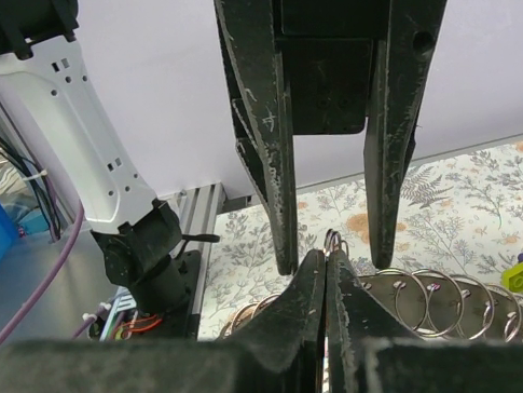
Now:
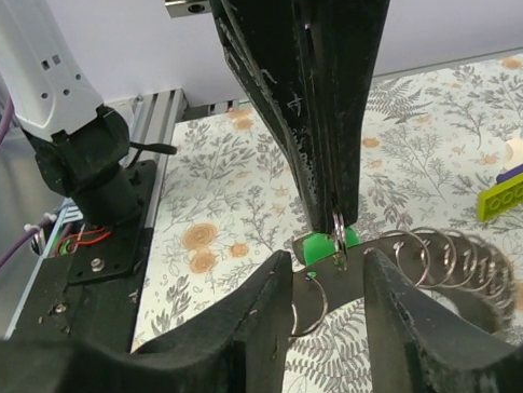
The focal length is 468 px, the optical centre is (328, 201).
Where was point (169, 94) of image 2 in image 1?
[210, 188]
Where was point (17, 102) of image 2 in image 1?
[87, 200]
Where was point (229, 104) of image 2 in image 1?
[262, 195]
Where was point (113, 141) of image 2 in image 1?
[169, 230]
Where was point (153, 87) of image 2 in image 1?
[195, 182]
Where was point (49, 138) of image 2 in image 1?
[115, 231]
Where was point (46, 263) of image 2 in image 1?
hidden
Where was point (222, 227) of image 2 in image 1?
hidden
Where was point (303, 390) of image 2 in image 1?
out of view
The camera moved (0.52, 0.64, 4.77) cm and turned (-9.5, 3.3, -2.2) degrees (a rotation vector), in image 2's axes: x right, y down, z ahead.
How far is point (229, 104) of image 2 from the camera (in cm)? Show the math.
In image 1: (262, 195)
Lens distortion: small
Corrected for the turn = (262, 195) rotated by (9.5, -3.3, 2.2) degrees = (235, 113)
Shift in y = 113 - 104 = 9 px, too small to triangulate
Depth ≈ 76.9 cm
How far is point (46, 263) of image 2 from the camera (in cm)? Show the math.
In image 1: hidden, so can't triangulate
Depth ≈ 51.3 cm
